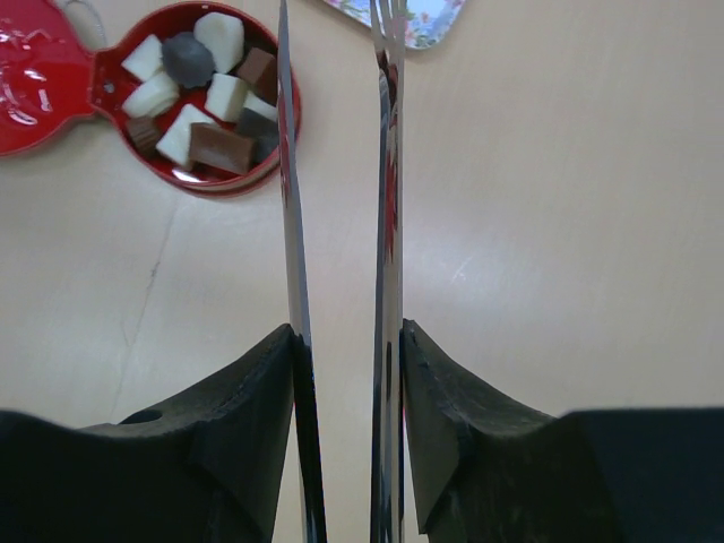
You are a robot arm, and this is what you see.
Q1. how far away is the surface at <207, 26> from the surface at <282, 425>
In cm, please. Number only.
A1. 24.3

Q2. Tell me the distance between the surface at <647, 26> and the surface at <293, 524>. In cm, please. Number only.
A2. 44.1

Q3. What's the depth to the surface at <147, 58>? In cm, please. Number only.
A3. 26.4

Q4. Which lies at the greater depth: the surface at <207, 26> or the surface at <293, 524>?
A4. surface at <293, 524>

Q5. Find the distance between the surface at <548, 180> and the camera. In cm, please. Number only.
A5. 32.2

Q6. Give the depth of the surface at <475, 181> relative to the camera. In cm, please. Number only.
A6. 31.6

